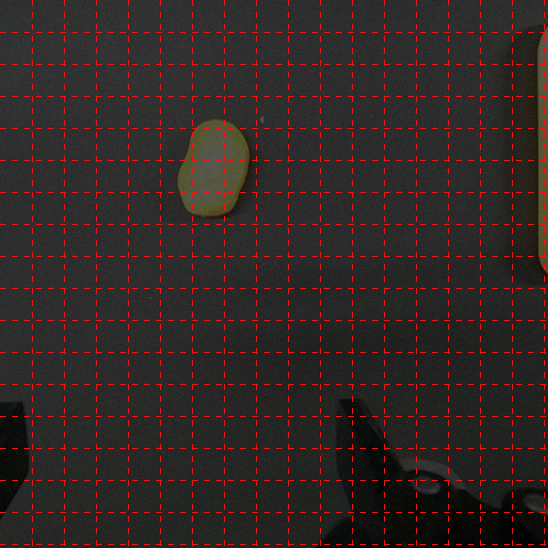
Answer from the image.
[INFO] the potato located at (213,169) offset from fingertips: Right by 0.006 m, then up by 0.094 m, then forward by 0.339 m
